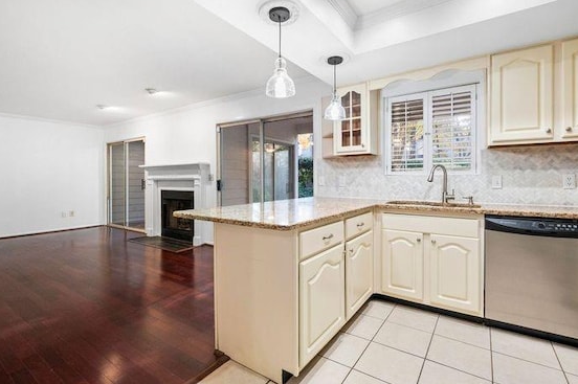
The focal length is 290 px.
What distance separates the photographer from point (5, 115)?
17.2ft

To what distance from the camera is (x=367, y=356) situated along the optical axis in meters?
1.84

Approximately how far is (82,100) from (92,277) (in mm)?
2982

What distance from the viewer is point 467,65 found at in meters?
2.36

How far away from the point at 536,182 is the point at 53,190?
7.88 meters

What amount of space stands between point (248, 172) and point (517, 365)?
11.9 ft

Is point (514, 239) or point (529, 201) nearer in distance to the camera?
point (514, 239)

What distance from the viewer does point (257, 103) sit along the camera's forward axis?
4.10 metres

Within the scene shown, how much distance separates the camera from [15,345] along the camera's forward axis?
78.1 inches

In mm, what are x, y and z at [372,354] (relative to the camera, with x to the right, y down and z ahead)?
(530, 1028, 1862)

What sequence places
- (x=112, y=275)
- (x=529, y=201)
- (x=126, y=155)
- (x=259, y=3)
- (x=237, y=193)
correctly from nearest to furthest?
(x=259, y=3), (x=529, y=201), (x=112, y=275), (x=237, y=193), (x=126, y=155)

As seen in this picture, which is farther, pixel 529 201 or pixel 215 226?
pixel 529 201

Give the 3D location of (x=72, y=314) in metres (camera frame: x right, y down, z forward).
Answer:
(-1.81, 1.02, 2.43)

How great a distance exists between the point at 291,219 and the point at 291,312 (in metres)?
0.48

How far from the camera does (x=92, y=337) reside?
6.83ft

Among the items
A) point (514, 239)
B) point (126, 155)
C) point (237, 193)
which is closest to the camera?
point (514, 239)

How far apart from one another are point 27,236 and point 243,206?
577 cm

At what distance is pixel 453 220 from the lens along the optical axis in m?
2.21

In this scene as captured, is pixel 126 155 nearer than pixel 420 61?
No

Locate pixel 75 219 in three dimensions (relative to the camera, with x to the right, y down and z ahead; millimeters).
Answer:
(-4746, 593, 6385)

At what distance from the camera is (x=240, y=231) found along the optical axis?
1.66m

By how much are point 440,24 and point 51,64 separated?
152 inches

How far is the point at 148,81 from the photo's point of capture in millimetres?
3676
